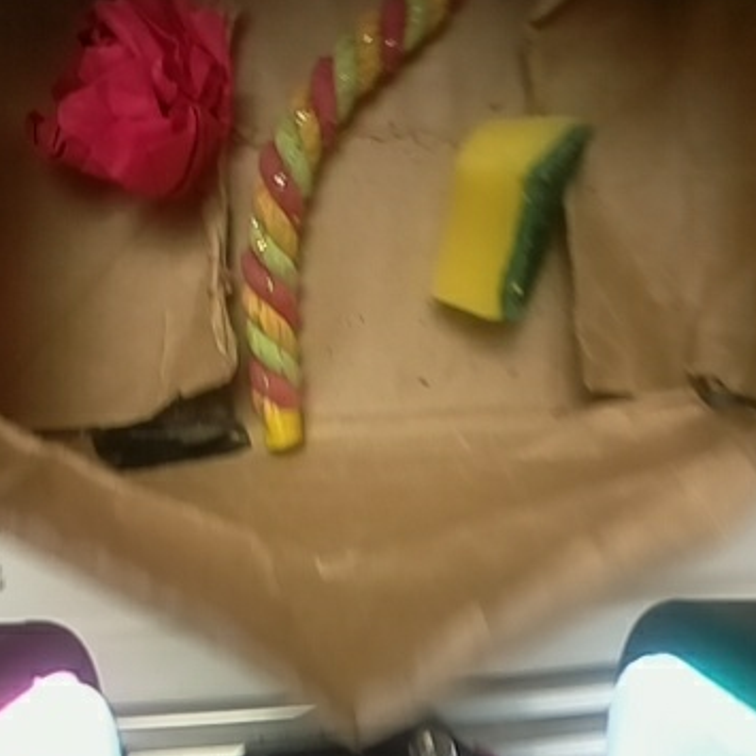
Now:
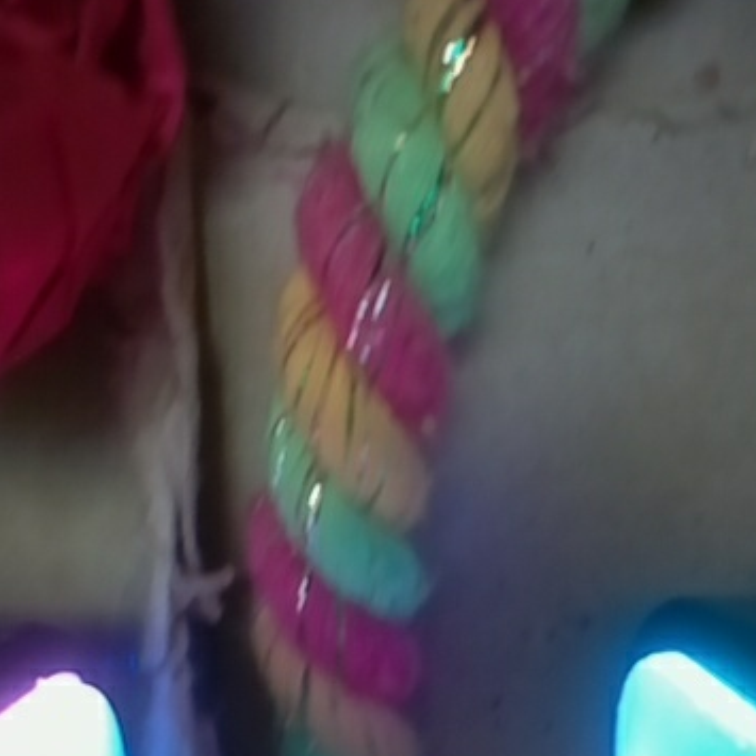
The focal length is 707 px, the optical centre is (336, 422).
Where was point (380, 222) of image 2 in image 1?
[283, 161]
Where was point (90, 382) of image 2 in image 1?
[189, 216]
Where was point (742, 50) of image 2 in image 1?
[401, 116]
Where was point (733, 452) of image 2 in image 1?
[406, 249]
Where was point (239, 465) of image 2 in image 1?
[238, 245]
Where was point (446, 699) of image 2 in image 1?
[309, 338]
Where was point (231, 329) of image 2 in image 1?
[236, 200]
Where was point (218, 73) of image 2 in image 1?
[235, 120]
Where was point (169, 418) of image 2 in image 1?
[218, 221]
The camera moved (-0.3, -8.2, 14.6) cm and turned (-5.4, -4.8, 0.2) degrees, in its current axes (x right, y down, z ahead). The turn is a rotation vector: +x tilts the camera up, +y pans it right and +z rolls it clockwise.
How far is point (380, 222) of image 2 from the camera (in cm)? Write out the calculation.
In image 1: (283, 161)
Lens distortion: small
With the camera's turn undone = (283, 161) rotated by (5.4, 4.8, -0.2) degrees = (340, 83)
Parallax in y = 83 - 222 = -139 px
Pixels from centre = 83 - 422 = -339 px
Depth = (focal length · move down - pixels from centre · move ahead) / parallax = (707 · (-8.2) - (-339) · 14.6) / (-139) = (-5797.4 - (-4949.4)) / (-139) = -848 / (-139) = 6.1 cm
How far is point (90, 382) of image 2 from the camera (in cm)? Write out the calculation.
In image 1: (189, 216)
Lens distortion: small
With the camera's turn undone = (189, 216) rotated by (5.4, 4.8, -0.2) degrees = (245, 145)
Parallax in y = 145 - 382 = -237 px
Pixels from centre = 145 - 422 = -277 px
Depth = (focal length · move down - pixels from centre · move ahead) / parallax = (707 · (-8.2) - (-277) · 14.6) / (-237) = (-5797.4 - (-4044.2)) / (-237) = -1753.2 / (-237) = 7.4 cm
